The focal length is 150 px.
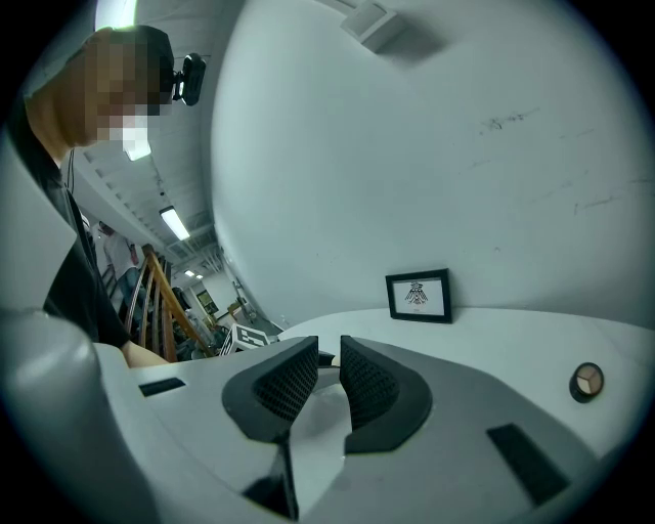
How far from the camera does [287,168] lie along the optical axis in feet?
1.508

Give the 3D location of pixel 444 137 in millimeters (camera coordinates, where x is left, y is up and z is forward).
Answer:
(-185, 198, 170)

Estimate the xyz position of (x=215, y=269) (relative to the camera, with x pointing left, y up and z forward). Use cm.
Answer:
(303.5, -19.5, 366.1)

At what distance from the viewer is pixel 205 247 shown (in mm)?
3305

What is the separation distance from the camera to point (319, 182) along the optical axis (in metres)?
0.400

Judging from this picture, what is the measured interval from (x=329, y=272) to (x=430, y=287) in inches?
13.96

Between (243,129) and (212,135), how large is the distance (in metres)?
0.691

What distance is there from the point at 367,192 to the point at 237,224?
49.70 inches

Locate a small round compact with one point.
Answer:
(584, 381)

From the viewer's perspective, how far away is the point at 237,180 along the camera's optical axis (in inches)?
31.58

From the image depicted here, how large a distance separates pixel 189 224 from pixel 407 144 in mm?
3736

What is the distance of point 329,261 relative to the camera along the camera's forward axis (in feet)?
1.785

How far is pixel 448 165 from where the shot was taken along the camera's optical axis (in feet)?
0.620

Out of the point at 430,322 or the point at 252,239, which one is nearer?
the point at 430,322

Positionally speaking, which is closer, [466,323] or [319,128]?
[466,323]

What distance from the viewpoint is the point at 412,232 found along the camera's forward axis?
0.293 metres

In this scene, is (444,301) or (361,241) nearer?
(444,301)

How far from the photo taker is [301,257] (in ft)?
2.217
